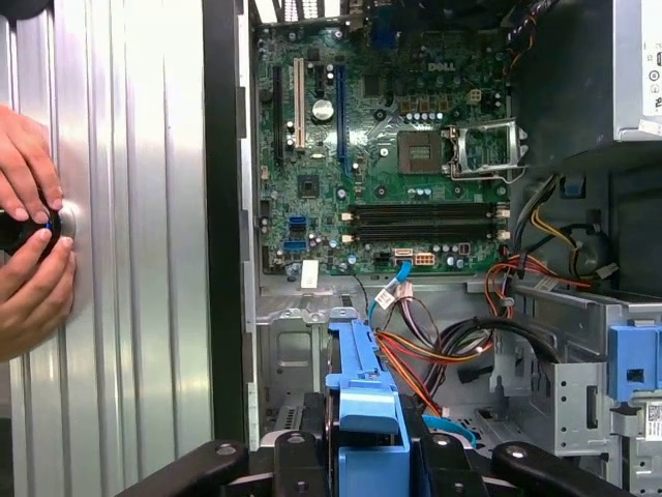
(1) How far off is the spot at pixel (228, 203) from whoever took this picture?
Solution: Approximately 0.248 m.
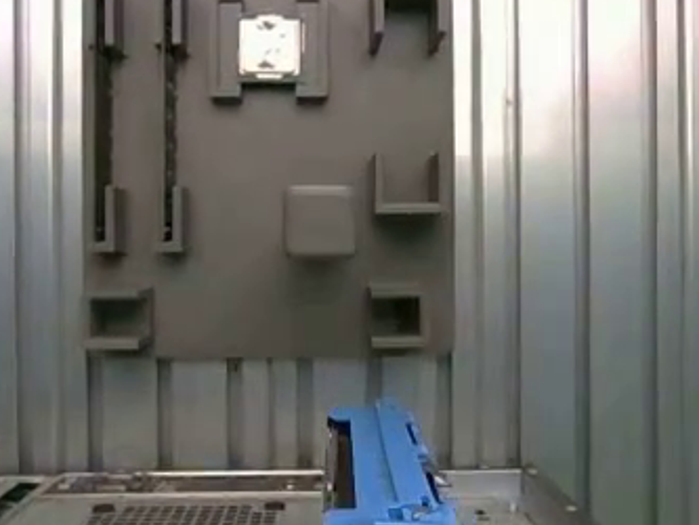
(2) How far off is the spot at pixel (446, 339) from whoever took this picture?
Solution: Approximately 0.466 m.
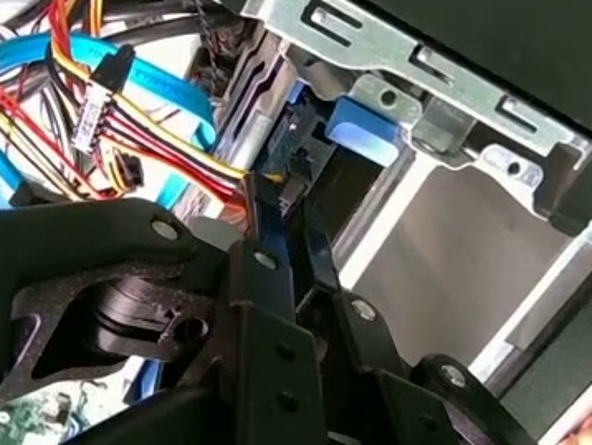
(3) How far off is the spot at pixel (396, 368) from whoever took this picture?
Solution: Approximately 0.114 m.
